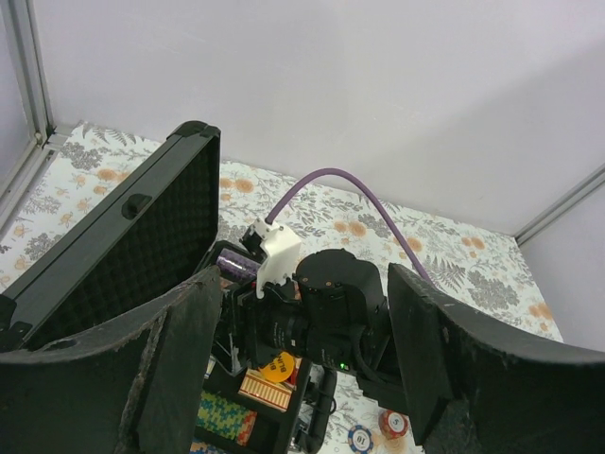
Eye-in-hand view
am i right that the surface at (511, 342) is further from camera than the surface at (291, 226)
no
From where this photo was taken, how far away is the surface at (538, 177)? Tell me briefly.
Maybe 0.885 meters.
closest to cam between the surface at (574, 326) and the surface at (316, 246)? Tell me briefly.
The surface at (316, 246).
